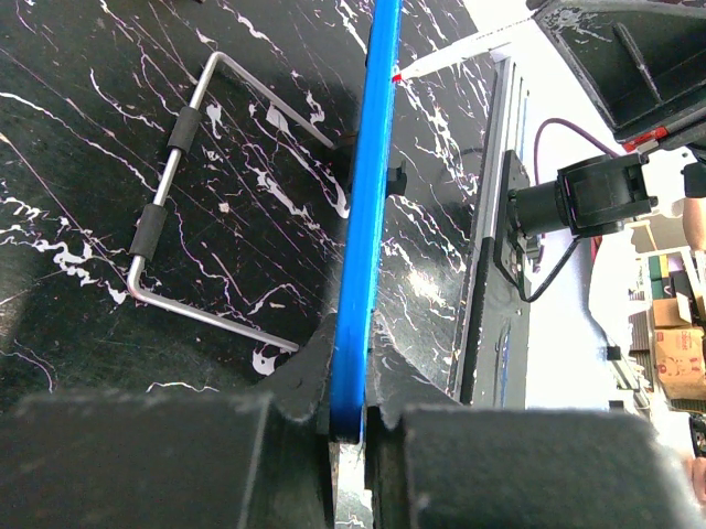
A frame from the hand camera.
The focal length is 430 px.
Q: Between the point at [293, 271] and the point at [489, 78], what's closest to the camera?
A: the point at [293, 271]
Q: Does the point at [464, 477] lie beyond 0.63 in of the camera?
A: yes
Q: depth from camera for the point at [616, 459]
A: 1.2 in
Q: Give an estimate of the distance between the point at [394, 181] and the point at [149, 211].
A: 7.4 in
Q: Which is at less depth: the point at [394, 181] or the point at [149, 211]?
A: the point at [149, 211]
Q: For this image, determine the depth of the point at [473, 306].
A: 18.2 in
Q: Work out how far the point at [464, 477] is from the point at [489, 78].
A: 26.5 in
